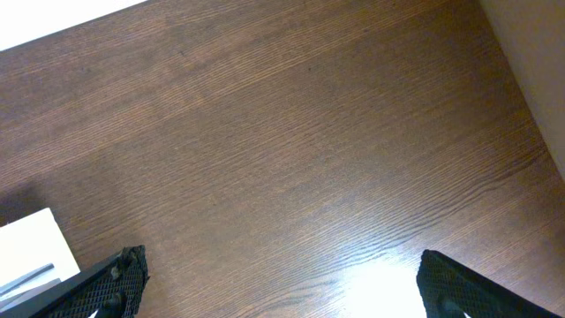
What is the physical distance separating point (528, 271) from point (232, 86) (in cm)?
47.2

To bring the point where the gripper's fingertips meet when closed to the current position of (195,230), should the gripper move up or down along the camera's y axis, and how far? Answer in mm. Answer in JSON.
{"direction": "down", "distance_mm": 53}

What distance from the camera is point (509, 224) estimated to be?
1.285 feet

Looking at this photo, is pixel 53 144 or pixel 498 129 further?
pixel 498 129

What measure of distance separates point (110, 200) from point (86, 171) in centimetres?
4.4

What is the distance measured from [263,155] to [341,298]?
0.672 ft

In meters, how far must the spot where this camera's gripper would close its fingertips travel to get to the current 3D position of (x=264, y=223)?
0.266

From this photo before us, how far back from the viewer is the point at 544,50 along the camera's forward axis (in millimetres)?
373

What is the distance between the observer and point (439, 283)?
8.3 centimetres

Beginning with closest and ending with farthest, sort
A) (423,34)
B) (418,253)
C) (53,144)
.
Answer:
(53,144)
(418,253)
(423,34)

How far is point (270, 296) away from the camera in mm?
349

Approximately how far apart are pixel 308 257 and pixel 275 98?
206 millimetres

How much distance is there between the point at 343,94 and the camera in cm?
38.2

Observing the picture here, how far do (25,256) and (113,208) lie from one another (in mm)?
99

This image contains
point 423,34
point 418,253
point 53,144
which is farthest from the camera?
point 423,34

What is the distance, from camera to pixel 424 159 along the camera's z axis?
38.6 centimetres

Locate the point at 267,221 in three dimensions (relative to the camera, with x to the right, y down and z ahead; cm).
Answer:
(-1.5, 7.9, 35.7)

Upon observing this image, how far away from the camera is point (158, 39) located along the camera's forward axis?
361 mm

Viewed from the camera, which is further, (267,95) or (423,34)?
(423,34)

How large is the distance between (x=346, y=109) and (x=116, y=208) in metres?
0.311

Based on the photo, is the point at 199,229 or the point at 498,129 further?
the point at 498,129

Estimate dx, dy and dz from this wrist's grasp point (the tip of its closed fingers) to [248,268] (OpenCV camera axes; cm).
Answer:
(-3.8, 10.1, 25.5)

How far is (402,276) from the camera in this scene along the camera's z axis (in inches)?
14.54

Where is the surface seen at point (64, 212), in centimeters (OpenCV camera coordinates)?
(-25.2, 6.4, 33.2)

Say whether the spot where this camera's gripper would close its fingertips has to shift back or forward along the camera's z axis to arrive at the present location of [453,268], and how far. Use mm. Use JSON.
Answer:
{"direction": "back", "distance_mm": 18}

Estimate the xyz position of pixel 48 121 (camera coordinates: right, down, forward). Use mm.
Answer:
(-277, -43, 339)

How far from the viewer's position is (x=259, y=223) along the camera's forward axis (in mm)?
355
